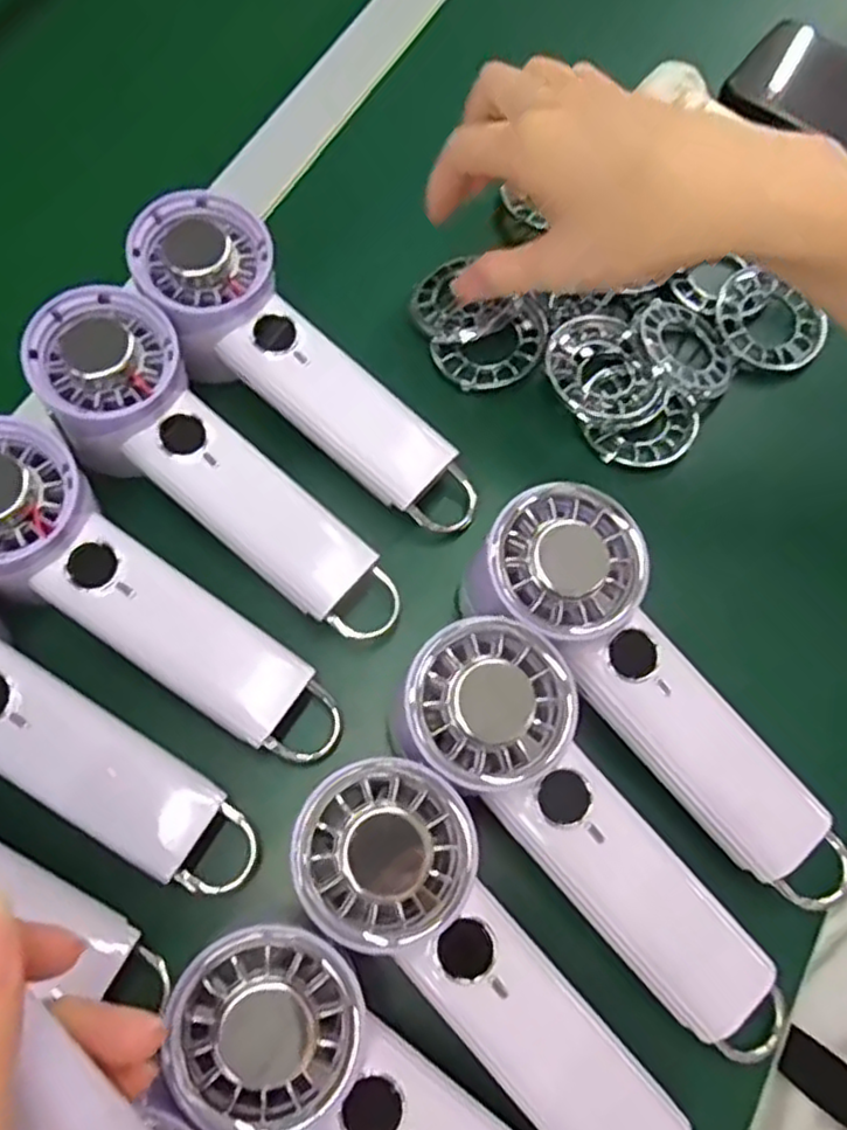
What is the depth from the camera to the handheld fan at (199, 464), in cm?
34.8
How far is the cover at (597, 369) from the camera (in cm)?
37.7
